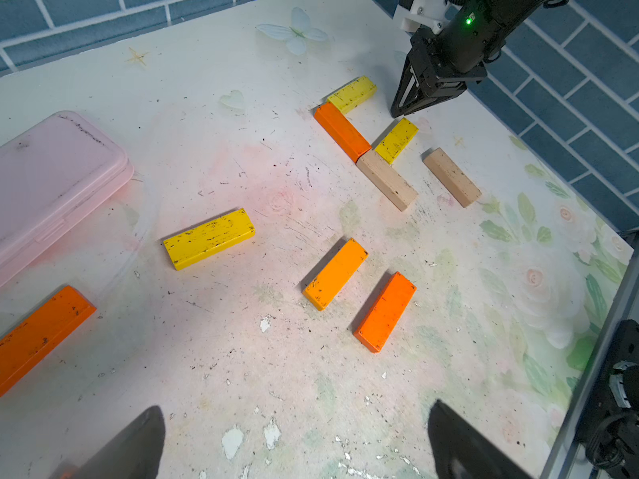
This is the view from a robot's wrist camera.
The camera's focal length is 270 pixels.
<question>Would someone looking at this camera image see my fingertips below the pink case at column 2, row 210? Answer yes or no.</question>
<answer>yes</answer>
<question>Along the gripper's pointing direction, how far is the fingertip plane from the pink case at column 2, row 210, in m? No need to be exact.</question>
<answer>~0.16 m</answer>
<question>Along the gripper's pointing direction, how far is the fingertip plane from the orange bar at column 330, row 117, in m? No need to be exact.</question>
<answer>~0.34 m</answer>
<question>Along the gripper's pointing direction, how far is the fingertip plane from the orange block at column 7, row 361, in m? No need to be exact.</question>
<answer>~0.09 m</answer>
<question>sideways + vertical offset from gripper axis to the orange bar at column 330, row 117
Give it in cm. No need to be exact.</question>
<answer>5 cm right, 8 cm up</answer>
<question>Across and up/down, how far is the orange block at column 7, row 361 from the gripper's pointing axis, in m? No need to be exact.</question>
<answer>0.23 m left, 0.08 m down</answer>
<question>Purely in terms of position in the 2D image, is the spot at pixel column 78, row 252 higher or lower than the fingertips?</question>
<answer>higher</answer>
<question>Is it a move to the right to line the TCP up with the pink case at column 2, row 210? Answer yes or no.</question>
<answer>no</answer>
